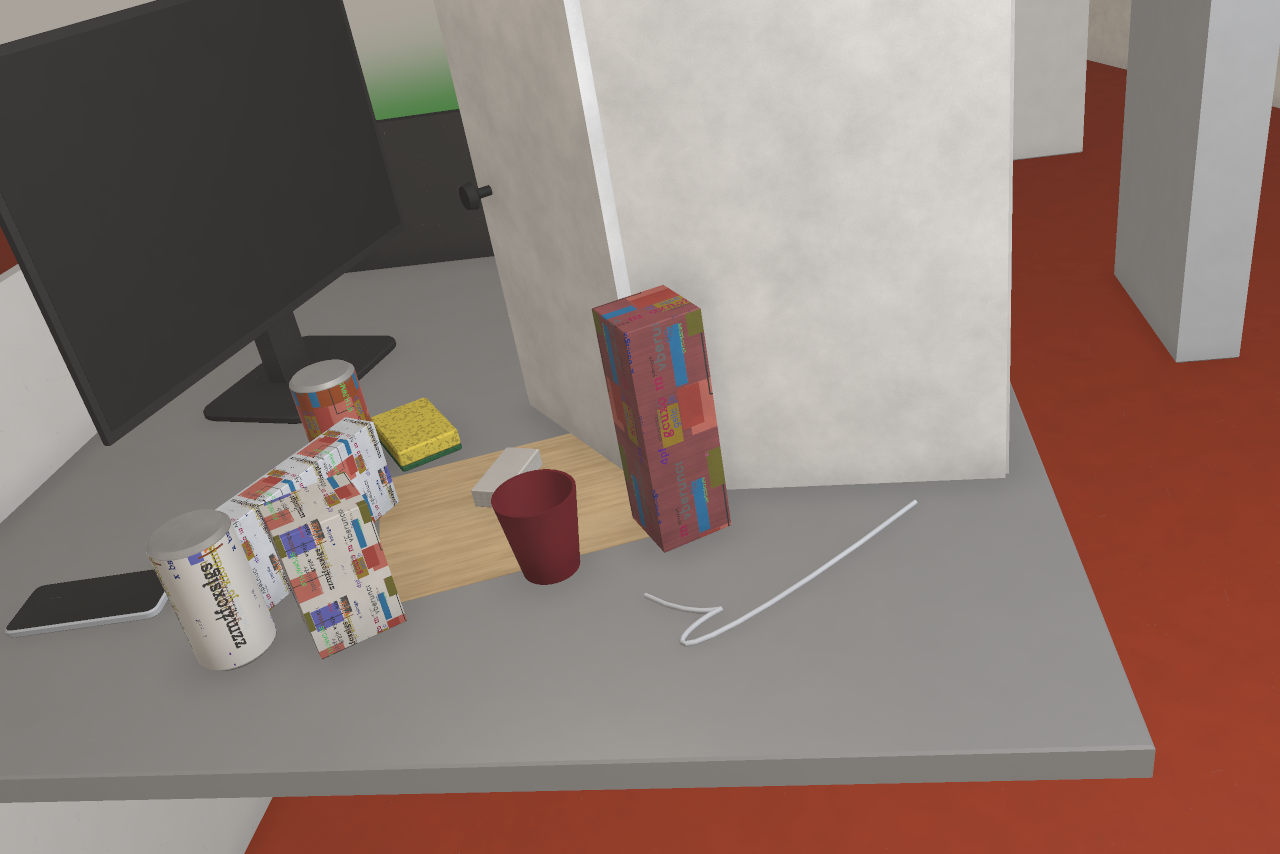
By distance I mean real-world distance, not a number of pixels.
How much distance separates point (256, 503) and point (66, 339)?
290mm

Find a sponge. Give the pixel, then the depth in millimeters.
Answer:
(416,434), 1138 millimeters

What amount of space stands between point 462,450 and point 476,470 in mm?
52

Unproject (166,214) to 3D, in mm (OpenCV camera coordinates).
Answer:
(-506, -227, 1143)

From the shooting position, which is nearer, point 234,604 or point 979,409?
point 234,604

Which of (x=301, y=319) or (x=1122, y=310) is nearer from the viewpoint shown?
(x=301, y=319)

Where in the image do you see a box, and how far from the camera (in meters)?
[333,563], 0.846 meters

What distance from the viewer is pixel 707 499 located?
3.023ft

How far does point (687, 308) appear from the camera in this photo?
0.845m

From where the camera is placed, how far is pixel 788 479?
0.979 meters

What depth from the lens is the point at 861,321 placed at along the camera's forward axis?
888mm

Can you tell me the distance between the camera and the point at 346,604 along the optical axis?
865mm

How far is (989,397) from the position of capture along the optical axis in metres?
0.905

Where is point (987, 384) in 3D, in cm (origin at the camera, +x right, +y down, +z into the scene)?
(29.2, -3.6, 89.9)

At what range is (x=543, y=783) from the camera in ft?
2.456

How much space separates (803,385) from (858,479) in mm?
108

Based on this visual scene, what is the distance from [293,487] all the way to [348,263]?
1.876ft

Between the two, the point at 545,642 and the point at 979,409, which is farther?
the point at 979,409

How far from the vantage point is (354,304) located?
1.581 m
